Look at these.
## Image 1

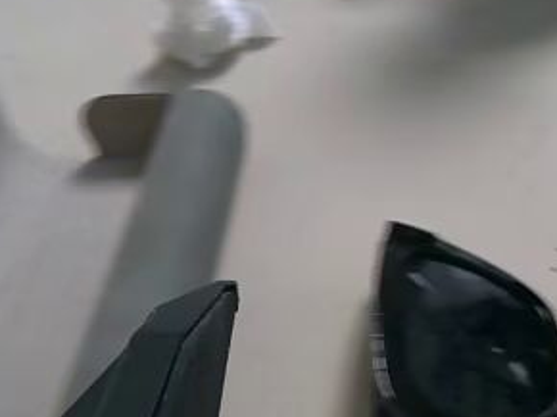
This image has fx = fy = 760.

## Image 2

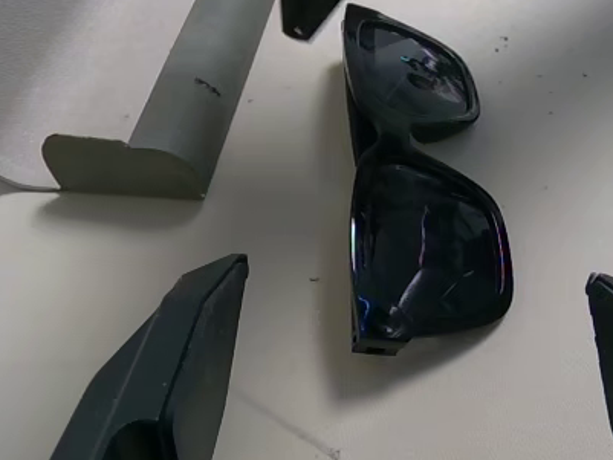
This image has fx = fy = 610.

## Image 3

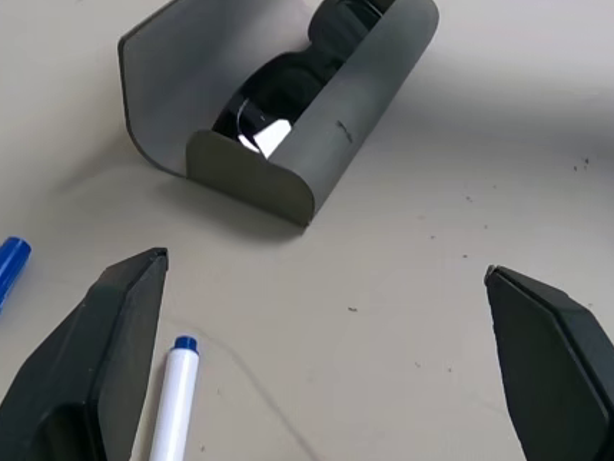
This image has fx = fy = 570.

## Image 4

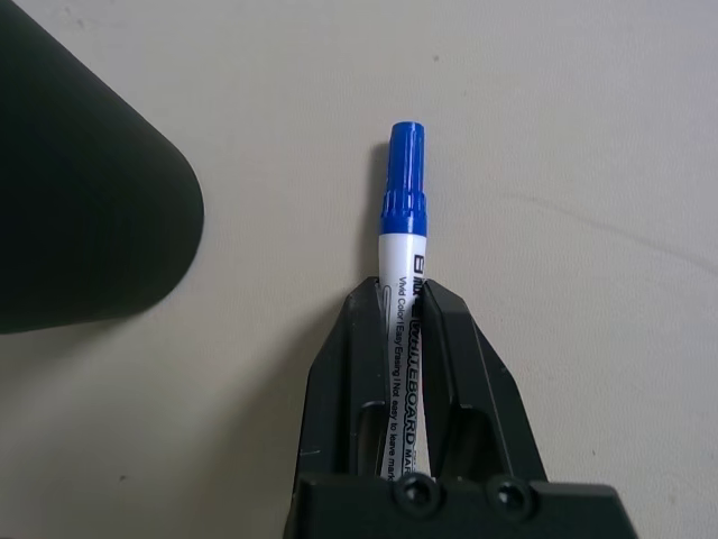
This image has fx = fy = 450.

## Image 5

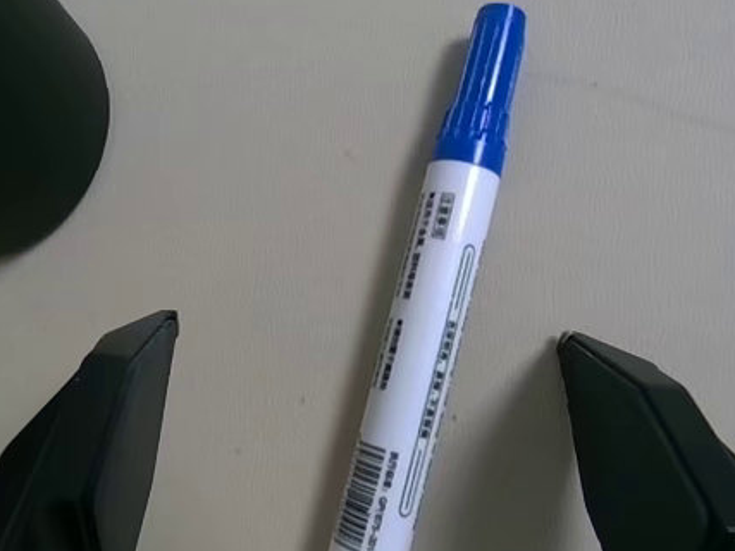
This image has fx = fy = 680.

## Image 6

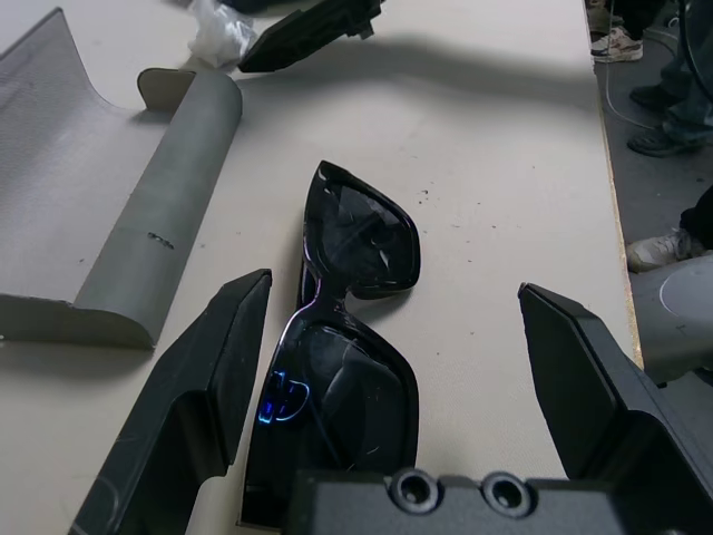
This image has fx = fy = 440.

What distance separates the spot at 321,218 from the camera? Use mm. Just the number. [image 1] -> 244
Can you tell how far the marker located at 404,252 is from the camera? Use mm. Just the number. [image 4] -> 124
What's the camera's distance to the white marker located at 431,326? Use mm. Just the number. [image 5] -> 127
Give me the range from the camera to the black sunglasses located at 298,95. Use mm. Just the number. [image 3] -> 247
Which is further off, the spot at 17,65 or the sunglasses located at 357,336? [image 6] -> spot at 17,65
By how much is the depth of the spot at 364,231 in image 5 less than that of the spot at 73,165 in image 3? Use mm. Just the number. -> 87
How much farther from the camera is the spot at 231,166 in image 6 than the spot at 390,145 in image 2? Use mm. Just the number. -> 31
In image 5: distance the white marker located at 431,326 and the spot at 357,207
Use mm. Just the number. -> 32
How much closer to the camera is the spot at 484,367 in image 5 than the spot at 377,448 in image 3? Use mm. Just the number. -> 29
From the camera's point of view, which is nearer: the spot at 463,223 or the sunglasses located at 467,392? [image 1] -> sunglasses located at 467,392
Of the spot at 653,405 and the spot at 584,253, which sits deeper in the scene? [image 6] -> spot at 584,253
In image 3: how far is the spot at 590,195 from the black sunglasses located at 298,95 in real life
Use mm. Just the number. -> 129
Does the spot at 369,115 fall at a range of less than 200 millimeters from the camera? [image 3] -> no
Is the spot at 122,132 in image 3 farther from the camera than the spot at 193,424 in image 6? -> yes
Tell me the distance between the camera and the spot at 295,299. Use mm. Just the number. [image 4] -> 132
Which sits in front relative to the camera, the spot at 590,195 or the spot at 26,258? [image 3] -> spot at 26,258
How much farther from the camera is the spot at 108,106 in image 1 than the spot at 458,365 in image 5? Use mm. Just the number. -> 130
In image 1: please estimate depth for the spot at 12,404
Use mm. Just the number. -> 205
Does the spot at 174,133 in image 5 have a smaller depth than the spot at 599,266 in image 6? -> yes
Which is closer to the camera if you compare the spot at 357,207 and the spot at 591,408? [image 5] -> spot at 591,408
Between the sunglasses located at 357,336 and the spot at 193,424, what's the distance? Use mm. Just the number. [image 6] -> 74
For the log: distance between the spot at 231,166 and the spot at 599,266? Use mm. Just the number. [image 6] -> 184
